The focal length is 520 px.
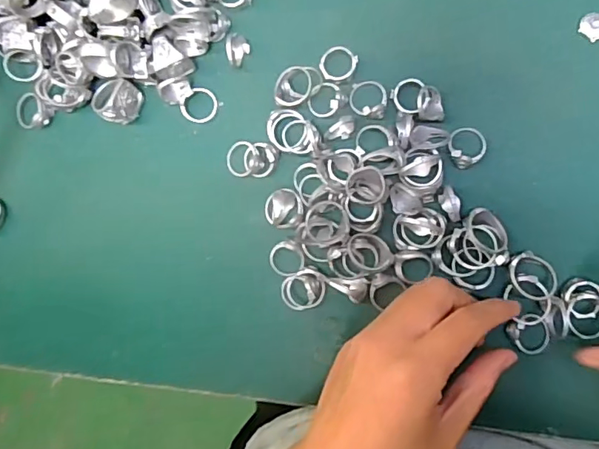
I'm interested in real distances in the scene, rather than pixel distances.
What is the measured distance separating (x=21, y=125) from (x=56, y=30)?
66 mm

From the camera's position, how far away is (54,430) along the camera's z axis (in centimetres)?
111.6

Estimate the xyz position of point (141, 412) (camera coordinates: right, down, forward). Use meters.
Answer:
(-0.298, 0.354, 1.065)

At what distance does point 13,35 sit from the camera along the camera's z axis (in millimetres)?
319

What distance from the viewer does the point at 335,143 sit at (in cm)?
30.6

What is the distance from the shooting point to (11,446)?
1.158 metres

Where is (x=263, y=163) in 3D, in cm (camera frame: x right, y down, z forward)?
(-2.0, -3.8, 31.1)

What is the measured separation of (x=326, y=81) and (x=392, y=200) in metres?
0.081

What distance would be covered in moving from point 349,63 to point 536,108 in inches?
4.44

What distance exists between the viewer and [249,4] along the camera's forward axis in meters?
0.316

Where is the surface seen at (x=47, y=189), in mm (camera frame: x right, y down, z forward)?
(-161, -25, 349)

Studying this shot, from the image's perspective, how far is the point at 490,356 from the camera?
25.6 centimetres

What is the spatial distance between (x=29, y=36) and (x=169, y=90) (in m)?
0.090

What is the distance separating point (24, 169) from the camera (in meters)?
0.349

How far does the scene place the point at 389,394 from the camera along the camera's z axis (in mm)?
218

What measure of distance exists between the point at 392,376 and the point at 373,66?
18.0 centimetres

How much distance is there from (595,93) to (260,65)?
199mm

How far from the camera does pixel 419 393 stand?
0.215 m
